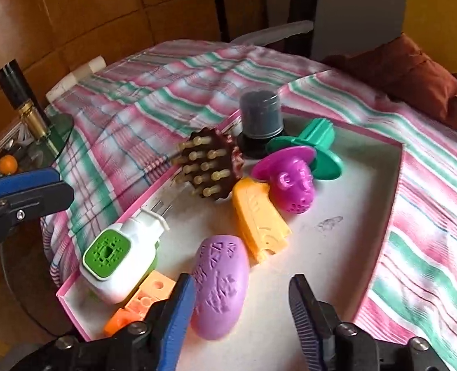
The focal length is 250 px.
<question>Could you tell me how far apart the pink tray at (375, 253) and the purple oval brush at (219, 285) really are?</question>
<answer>0.109m</answer>
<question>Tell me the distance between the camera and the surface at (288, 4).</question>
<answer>1.140m</answer>
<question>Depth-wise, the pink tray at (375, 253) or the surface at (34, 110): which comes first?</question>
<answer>the pink tray at (375, 253)</answer>
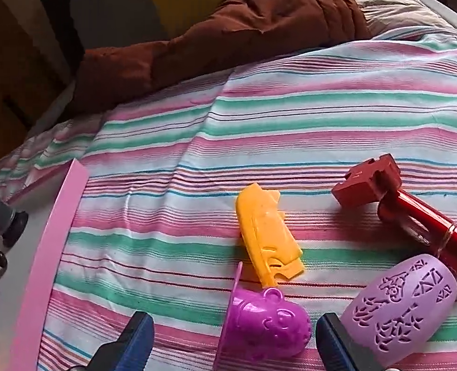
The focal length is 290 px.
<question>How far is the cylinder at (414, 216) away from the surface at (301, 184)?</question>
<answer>0.090m</answer>
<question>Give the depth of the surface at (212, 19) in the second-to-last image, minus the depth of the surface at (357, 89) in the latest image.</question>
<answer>0.826m</answer>
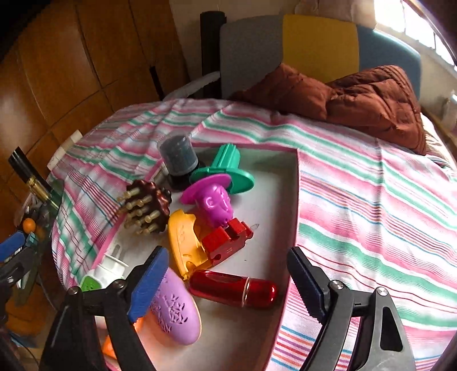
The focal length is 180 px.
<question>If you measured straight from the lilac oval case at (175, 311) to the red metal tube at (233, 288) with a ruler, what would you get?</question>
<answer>0.048m</answer>
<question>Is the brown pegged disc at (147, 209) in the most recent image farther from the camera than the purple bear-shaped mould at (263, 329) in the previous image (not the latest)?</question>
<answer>yes</answer>
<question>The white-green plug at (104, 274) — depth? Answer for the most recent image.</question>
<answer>0.124m</answer>
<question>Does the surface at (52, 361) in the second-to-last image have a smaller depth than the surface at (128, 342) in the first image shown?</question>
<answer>no</answer>
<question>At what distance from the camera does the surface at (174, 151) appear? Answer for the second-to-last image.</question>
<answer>0.292m</answer>
